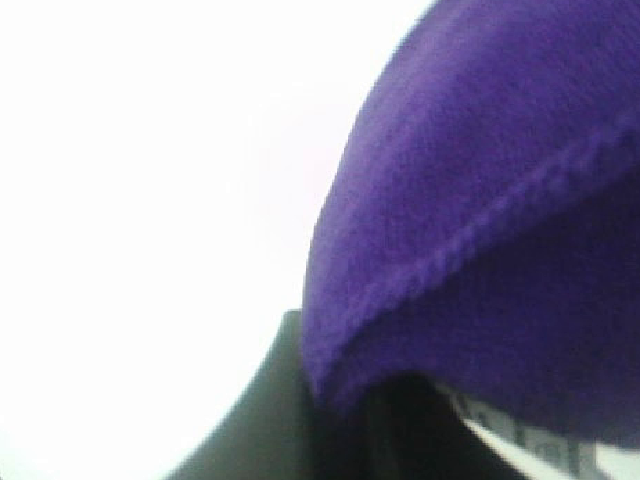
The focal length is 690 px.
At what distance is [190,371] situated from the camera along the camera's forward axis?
338mm

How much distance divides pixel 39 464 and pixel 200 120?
0.200 meters

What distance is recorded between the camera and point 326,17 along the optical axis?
288 millimetres

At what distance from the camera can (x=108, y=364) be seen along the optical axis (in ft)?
1.151

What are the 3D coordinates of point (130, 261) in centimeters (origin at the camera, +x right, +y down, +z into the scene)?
(-9.1, 1.0, 33.8)

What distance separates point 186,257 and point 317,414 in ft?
0.819

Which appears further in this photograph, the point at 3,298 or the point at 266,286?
the point at 3,298

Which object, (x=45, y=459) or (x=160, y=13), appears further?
(x=45, y=459)

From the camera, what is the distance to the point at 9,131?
13.59 inches

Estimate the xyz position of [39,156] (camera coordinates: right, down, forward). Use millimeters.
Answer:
(-138, -42, 342)

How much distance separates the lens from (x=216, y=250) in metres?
0.324

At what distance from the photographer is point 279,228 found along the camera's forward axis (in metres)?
0.313

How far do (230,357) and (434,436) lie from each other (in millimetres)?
258

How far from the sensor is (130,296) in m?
0.341

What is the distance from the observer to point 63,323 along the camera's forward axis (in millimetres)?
355

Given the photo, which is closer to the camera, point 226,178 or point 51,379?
point 226,178

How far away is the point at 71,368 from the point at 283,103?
6.85 inches

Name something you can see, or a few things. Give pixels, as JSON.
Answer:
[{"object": "towel", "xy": [575, 206]}]
